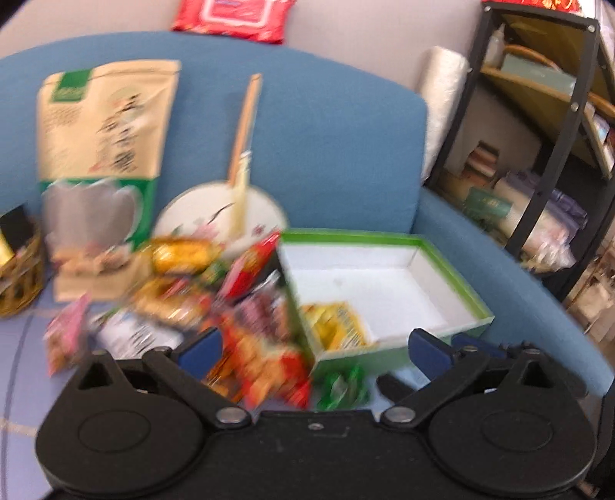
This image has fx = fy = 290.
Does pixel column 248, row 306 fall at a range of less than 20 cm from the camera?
no
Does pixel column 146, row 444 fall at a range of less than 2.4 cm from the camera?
no
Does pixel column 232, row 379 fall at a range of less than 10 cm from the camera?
no
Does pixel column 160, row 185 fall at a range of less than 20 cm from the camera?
no
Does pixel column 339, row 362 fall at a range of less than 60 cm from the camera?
yes
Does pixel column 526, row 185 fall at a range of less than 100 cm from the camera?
yes
